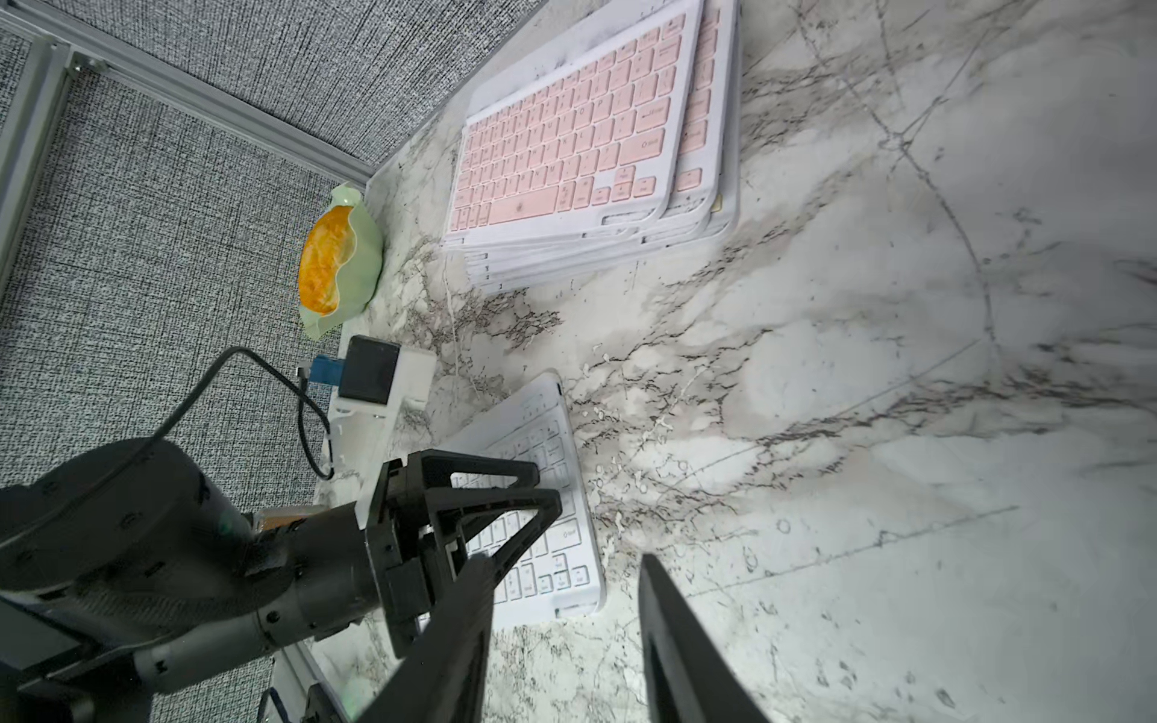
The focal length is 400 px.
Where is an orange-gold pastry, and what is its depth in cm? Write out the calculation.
Location: (327, 252)
Edge pixels: (310, 310), (341, 205)
Size in the image = √((341 - 310)² + (310 - 205)²) = 109 px
True size ≈ 14.7 cm
Distance from the camera = focal length · true size / size in the image = 400 · 14.7 / 109 = 53.9 cm
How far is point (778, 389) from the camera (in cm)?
19.7
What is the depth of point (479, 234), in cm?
36.3
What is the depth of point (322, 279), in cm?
55.8
